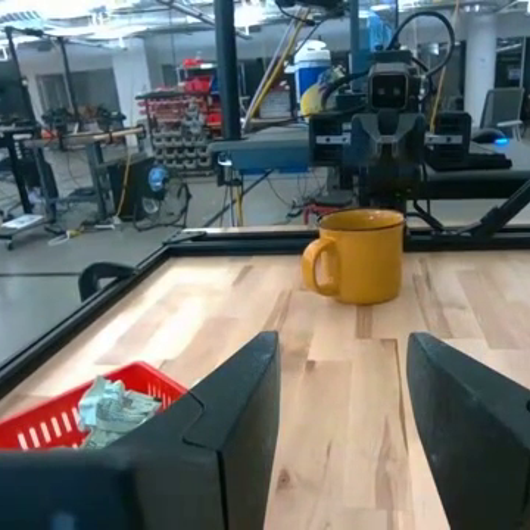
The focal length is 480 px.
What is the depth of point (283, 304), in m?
0.60
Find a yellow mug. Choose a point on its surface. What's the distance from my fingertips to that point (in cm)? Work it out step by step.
Where the fingertips would meet: pixel (345, 353), depth ≈ 11.0 cm
Yellow mug: pixel (358, 248), depth ≈ 55.3 cm
Ahead = object depth − fingertip depth = 55.3 − 11.0 = 44.3 cm
Right of the fingertips ≈ 5.6 cm
Down from the fingertips ≈ -4.4 cm
Straight-line distance = √(ahead² + right² + down²) = √(44.3² + 5.6² + (-4.4)²) = 44.9 cm
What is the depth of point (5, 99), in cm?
392.8
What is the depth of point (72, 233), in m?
3.52
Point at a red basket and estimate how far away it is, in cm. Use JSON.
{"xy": [40, 427], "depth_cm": 34.0}
